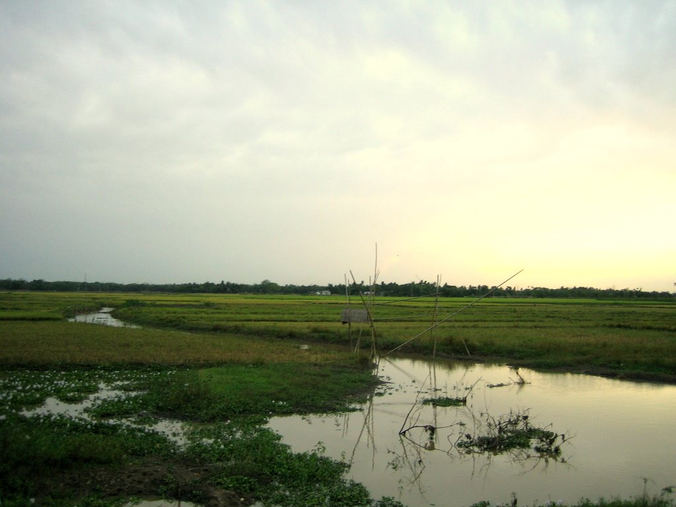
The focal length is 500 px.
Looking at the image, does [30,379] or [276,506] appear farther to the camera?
[30,379]

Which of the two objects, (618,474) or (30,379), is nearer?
(618,474)

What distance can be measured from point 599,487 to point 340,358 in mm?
10156

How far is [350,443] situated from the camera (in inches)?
315

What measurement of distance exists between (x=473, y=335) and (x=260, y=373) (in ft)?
36.8

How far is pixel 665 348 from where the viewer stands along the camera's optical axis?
52.3 ft

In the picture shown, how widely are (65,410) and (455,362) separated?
39.3 feet

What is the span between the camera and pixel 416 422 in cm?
930

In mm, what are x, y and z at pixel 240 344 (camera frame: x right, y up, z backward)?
(-3609, -3364, -18672)

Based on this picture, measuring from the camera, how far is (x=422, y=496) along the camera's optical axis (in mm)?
6062

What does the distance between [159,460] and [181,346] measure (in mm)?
11208

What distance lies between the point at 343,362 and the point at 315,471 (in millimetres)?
9097

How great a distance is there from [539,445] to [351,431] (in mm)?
3031

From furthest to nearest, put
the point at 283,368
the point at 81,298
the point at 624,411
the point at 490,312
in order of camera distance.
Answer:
the point at 81,298 → the point at 490,312 → the point at 283,368 → the point at 624,411

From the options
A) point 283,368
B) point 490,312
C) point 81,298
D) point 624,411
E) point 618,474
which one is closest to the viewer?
point 618,474

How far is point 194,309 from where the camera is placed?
3909cm

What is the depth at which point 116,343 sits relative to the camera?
17.5m

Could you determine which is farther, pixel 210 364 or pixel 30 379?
pixel 210 364

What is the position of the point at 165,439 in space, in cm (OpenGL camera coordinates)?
(-249, -269, -728)

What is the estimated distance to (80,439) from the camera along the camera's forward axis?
251 inches

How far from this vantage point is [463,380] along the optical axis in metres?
13.8

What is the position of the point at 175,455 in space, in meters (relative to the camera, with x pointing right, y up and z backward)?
(-2.13, -2.66, -6.63)

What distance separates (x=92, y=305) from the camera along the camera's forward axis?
47.1 m
